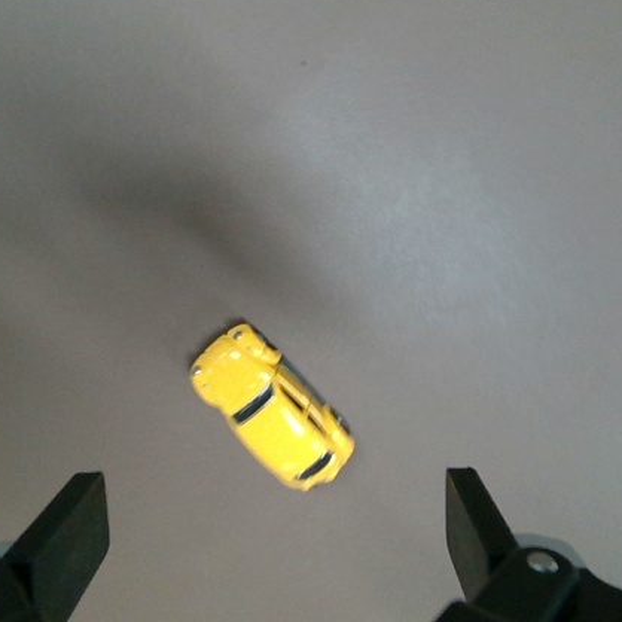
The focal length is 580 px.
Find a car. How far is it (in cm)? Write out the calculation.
Pixel: (271, 424)
Endpoints: (209, 342), (335, 477)
Apparent span = √((335 − 209)² + (477 − 342)²) = 185 px
Physical span ≈ 10.3 cm
Distance = focal length × physical span / apparent span = 580 × 10.3 / 185 = 32.3 cm
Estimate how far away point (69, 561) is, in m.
0.125
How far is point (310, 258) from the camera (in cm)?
33.5
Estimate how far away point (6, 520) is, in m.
0.358
